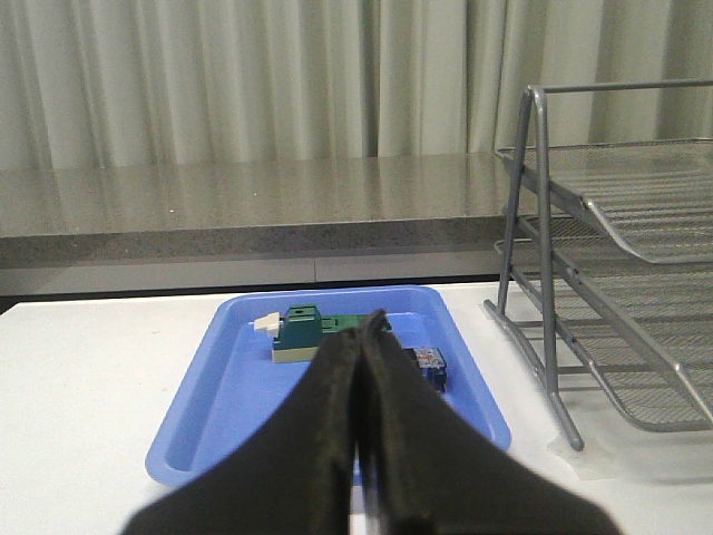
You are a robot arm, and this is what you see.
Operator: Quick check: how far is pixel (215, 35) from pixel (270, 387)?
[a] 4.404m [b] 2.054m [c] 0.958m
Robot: [c] 0.958m
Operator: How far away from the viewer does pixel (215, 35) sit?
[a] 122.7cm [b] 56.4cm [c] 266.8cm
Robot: [a] 122.7cm
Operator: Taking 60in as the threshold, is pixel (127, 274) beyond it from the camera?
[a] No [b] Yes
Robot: [a] No
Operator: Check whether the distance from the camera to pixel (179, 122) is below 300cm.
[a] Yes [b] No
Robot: [a] Yes
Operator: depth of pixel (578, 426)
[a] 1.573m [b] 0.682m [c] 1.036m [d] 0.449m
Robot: [d] 0.449m
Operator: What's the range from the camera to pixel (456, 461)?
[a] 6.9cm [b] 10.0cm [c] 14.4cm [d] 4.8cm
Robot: [a] 6.9cm
